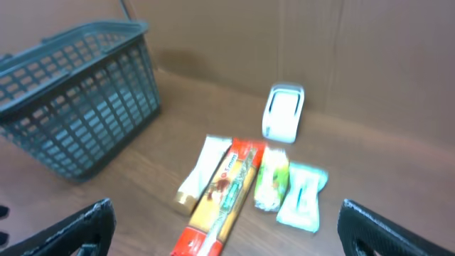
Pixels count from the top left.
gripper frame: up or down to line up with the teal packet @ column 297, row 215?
down
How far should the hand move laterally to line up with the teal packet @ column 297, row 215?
13.6 centimeters right
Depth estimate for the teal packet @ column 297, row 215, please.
44.1 centimeters
